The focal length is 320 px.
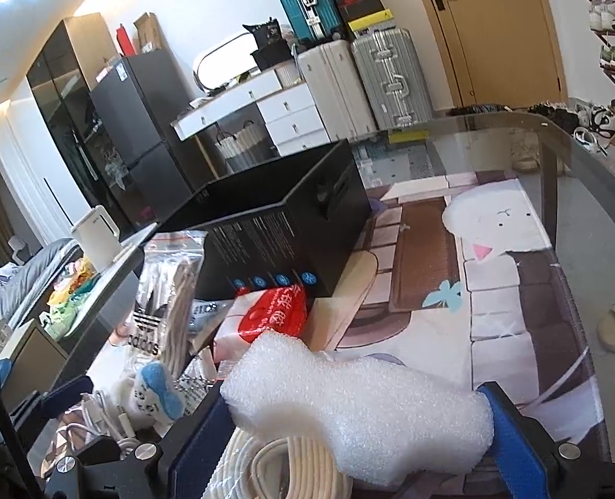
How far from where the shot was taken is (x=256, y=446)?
0.374 feet

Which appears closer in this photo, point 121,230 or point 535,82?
point 535,82

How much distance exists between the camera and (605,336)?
101 mm

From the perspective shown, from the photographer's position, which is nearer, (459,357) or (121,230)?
(459,357)

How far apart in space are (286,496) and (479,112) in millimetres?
1384

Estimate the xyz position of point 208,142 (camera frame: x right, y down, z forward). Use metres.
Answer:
(-0.786, -0.850, 2.335)

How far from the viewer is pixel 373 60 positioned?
5.097 feet

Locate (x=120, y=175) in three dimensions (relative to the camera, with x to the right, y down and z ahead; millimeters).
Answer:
(-1672, -708, 2443)

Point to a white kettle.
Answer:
(95, 237)

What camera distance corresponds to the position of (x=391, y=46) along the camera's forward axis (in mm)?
1473

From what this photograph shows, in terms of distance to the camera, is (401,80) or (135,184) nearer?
(401,80)

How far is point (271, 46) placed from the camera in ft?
5.50

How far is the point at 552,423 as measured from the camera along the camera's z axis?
0.09 meters

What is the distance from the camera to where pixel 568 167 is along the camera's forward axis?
0.24 meters

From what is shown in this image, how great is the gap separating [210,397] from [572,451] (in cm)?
11.1

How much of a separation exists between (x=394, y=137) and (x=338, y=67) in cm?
139.5

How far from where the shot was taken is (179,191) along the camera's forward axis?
233.0cm

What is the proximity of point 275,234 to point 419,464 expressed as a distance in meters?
0.15
